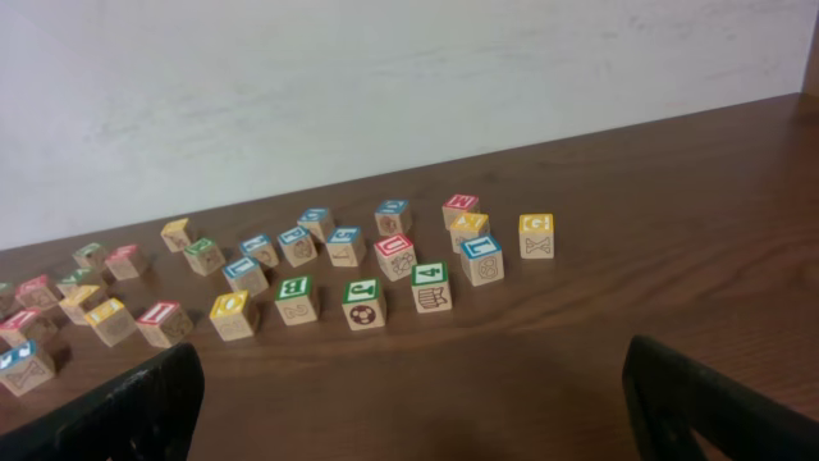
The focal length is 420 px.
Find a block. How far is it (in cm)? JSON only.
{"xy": [297, 295], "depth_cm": 36.0}
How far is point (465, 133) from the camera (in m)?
0.60
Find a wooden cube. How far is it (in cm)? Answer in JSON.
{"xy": [163, 324], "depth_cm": 36.5}
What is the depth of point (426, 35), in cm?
53.2
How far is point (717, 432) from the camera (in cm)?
6.6
